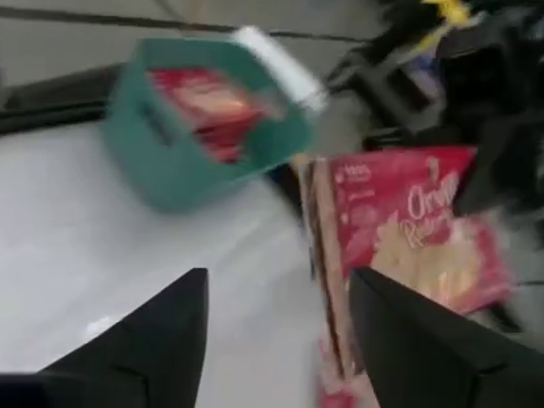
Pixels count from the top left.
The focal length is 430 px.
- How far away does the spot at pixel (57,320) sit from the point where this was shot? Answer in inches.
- 13.6 in.
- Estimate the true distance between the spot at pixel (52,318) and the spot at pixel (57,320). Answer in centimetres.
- 0.4 cm.
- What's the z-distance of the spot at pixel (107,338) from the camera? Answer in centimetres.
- 6.5 cm.
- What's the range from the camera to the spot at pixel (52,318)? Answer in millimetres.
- 344 mm.
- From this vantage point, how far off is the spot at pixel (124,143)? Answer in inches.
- 18.7 in.
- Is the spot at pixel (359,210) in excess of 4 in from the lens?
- Yes.
